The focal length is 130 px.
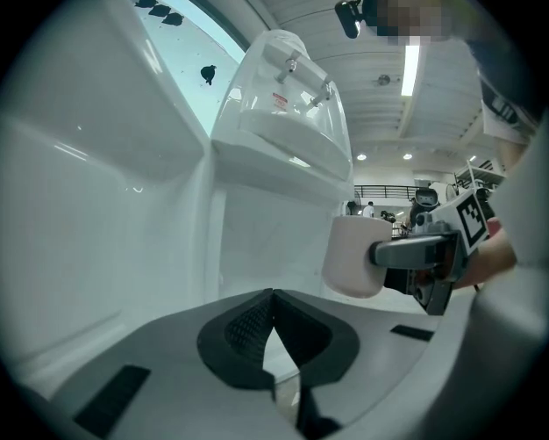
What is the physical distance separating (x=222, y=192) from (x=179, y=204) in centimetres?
6.5

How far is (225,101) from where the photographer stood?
5.15 inches

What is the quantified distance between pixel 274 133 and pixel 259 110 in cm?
3.8

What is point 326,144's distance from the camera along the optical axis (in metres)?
0.180

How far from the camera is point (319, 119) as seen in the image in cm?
27.9

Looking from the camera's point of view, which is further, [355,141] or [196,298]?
[355,141]

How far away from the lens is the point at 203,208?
132mm

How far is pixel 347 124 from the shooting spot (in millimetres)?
2455

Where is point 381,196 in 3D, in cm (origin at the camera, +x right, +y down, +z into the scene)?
(553.6, -122.7, 574.6)

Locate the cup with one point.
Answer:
[355, 256]

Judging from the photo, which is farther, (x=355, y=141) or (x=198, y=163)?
(x=355, y=141)

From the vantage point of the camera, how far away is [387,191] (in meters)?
5.509

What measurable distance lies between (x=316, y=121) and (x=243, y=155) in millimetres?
240

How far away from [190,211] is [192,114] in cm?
8.6

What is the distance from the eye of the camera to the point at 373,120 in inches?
83.60

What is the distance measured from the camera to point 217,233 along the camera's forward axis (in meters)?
0.158

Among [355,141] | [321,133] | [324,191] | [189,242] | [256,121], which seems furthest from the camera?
[355,141]

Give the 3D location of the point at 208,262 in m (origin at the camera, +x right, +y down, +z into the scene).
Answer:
(-0.081, 0.052, 0.148)
